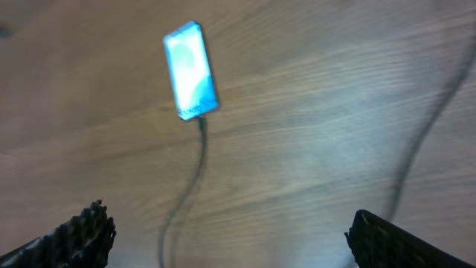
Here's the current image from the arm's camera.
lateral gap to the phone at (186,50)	left by 3 in
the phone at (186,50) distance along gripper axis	14 in
